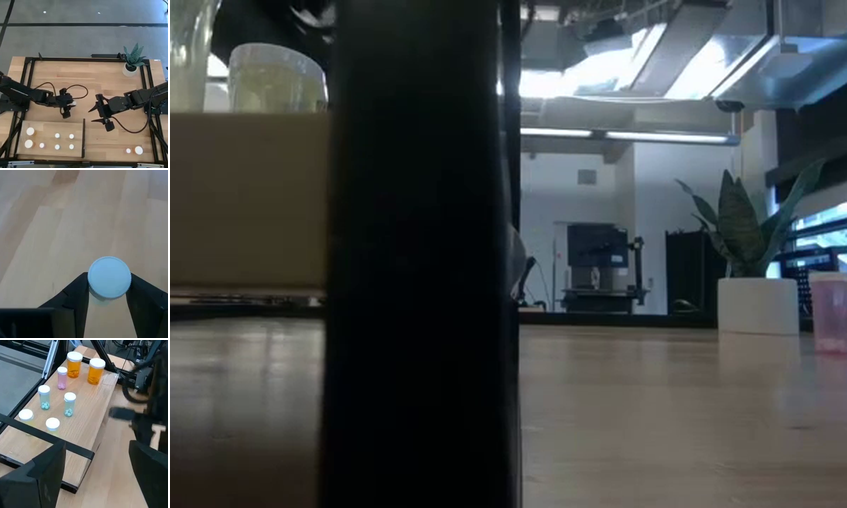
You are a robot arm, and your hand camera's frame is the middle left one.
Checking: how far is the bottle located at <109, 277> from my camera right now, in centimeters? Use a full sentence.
The range from the camera to the bottle located at <109, 277> is 9 centimeters.
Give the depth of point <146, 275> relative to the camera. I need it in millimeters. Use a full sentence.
Point <146, 275> appears at a camera distance of 206 millimeters.
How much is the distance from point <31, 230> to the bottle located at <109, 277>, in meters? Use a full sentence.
The vector from point <31, 230> to the bottle located at <109, 277> has a length of 0.20 meters.
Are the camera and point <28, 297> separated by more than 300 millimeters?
no
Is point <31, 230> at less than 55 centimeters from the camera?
yes
